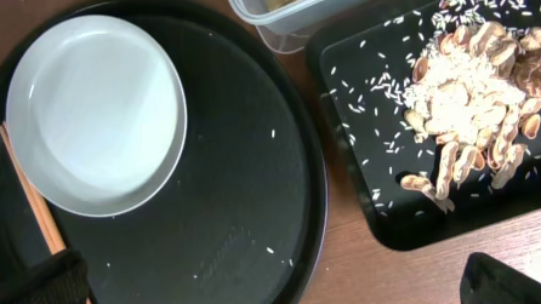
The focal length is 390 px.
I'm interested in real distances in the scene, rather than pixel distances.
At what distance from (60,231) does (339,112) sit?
304mm

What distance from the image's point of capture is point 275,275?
0.36 meters

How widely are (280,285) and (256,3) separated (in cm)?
24.6

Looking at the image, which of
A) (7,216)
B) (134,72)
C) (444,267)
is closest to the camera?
(444,267)

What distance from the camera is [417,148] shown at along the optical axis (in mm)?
332

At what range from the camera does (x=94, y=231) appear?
15.60 inches

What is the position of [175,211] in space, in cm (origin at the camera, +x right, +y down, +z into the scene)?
(-9.0, 5.6, 37.8)

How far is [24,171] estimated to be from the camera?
1.294ft

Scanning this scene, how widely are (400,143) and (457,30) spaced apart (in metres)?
0.10

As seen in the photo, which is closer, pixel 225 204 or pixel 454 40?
pixel 454 40

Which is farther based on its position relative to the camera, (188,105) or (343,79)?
(188,105)

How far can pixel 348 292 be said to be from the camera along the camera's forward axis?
358 mm

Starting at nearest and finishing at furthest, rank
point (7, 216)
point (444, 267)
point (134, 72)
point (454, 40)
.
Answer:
point (454, 40)
point (444, 267)
point (134, 72)
point (7, 216)

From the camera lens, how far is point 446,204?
1.079ft

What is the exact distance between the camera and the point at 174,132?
0.37 meters

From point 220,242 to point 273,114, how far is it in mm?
130

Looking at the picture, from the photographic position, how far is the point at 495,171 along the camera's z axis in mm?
320

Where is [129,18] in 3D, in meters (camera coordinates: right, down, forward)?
(-0.135, -0.128, 0.369)

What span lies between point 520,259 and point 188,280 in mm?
291

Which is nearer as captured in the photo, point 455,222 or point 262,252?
point 455,222

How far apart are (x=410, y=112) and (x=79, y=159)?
0.32 m

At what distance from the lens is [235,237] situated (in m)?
0.37

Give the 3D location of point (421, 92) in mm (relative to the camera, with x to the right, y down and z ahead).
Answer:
(126, -50, 326)
